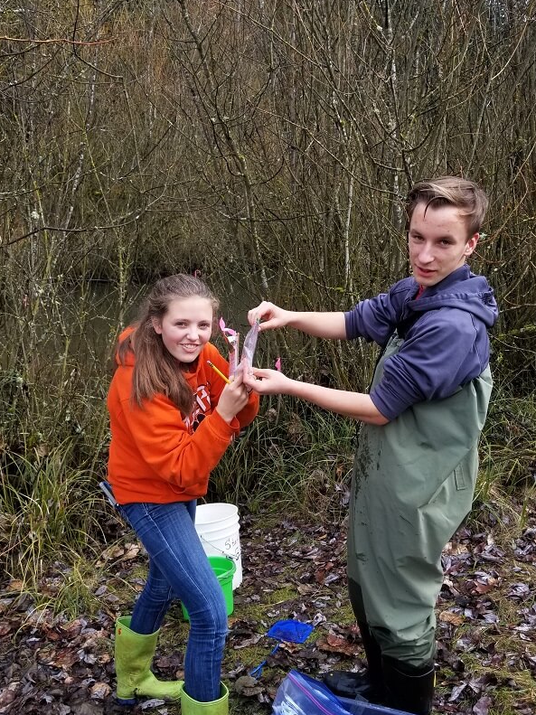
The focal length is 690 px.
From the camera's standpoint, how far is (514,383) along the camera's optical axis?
20.0 ft

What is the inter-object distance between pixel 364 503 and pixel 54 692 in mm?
1723

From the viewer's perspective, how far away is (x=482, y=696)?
114 inches

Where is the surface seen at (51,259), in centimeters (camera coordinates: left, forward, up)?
(143, 453, 64)

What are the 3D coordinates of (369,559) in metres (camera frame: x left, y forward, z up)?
(-0.35, 2.36, -0.69)

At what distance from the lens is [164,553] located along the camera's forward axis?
2399 millimetres

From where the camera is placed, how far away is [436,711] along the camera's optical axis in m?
2.84

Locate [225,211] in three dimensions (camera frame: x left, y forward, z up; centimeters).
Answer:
(34, 555, 118)

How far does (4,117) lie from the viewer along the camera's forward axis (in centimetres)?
453

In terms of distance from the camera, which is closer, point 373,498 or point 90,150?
point 373,498

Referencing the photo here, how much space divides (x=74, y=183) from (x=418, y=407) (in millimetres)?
3496

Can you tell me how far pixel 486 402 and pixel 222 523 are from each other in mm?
1840

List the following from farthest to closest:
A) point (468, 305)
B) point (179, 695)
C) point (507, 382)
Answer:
point (507, 382)
point (179, 695)
point (468, 305)

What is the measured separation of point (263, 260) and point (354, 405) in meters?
3.33

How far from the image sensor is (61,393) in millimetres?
4521

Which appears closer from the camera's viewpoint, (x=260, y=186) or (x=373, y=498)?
(x=373, y=498)

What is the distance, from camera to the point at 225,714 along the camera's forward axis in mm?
2441

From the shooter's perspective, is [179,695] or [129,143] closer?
[179,695]

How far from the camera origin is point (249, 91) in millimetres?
5755

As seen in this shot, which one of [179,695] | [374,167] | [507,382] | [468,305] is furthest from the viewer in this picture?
[507,382]

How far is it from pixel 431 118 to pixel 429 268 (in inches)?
121

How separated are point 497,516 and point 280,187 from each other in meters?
2.95

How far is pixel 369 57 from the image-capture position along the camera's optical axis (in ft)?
15.9
